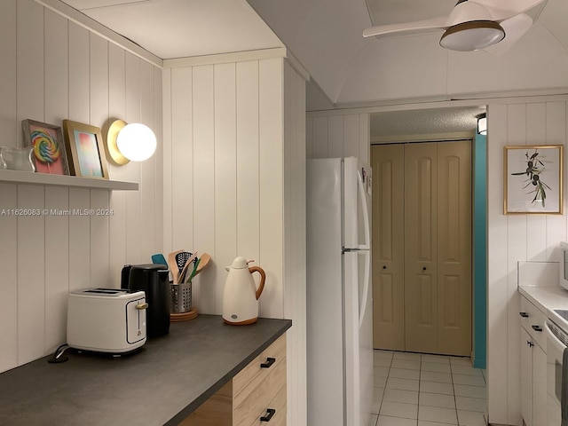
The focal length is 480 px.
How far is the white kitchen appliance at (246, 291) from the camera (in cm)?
199.9
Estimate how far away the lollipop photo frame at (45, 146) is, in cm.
158.5
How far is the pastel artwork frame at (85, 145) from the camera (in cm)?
175.2
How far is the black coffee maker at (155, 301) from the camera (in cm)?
182.7
